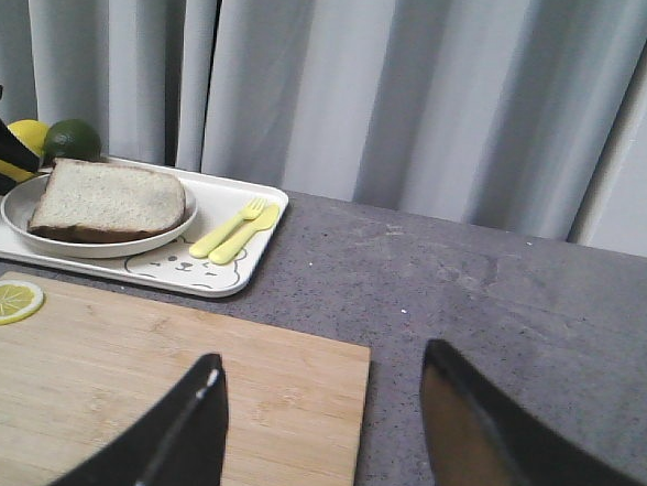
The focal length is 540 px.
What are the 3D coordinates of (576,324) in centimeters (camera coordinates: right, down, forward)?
(25.8, 8.3, 56.1)

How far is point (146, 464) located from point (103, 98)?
0.809 metres

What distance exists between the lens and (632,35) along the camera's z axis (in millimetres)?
626

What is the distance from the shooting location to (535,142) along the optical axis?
2.375ft

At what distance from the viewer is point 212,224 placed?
2.077 ft

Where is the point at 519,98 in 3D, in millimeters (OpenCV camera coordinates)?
(249, -183, 694)

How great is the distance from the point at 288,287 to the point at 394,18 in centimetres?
36.0

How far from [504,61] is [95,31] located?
549 mm

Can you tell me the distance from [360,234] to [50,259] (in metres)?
0.346

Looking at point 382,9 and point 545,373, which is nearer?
point 545,373

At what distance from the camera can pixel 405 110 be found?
0.732 m

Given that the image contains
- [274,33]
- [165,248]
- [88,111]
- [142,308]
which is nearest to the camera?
[142,308]

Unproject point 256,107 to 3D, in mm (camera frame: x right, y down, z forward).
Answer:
(-93, -189, 754)

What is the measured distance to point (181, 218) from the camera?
1.855 feet

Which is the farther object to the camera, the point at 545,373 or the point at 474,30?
the point at 474,30

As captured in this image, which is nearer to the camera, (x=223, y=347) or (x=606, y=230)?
(x=223, y=347)

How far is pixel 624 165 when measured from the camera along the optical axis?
67.9 cm

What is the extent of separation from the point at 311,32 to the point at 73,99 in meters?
0.364

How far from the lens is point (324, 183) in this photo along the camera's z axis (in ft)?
2.583

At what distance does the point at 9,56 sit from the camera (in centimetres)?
77.8

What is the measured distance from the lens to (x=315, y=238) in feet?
2.119

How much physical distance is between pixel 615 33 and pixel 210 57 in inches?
19.40

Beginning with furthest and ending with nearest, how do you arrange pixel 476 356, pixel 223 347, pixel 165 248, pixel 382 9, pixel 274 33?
pixel 274 33
pixel 382 9
pixel 165 248
pixel 476 356
pixel 223 347
